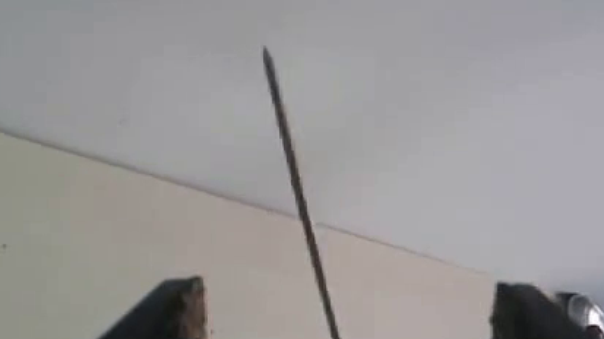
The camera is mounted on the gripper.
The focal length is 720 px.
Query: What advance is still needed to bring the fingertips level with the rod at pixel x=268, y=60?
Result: Roughly 25.3 centimetres.
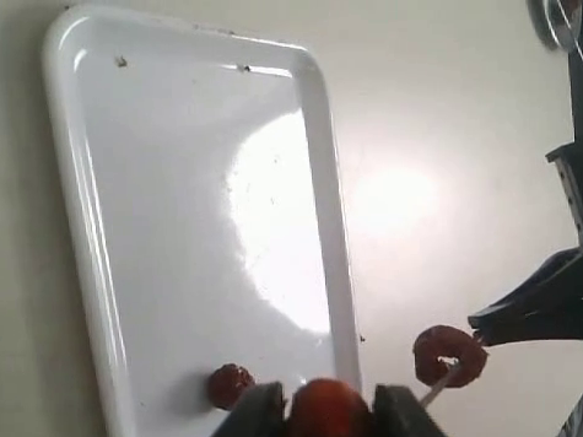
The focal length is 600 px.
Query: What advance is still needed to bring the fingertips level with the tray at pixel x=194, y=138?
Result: Roughly 22.0 centimetres.
